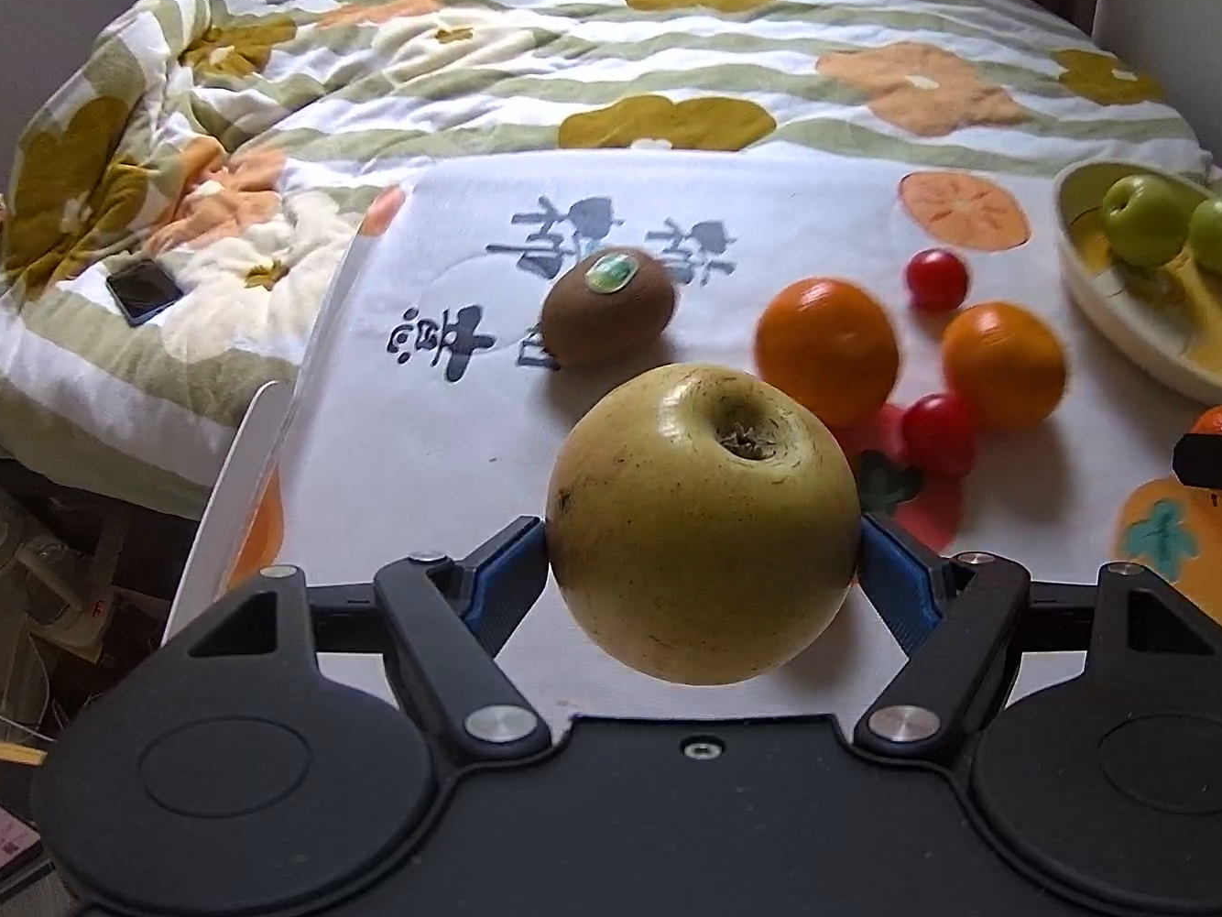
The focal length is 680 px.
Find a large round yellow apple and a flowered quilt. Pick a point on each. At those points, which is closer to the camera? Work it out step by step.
Large round yellow apple: pixel (702, 499), depth ≈ 11.8 cm
Flowered quilt: pixel (228, 132), depth ≈ 79.8 cm
Compare the depths: 11.8 < 79.8
Answer: large round yellow apple
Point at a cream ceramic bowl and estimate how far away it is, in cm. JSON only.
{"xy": [1154, 343], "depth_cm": 27.1}
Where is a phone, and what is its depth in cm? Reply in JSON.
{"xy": [142, 289], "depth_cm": 60.8}
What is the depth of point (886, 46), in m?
0.939
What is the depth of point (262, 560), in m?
0.226
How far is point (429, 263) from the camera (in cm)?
34.7
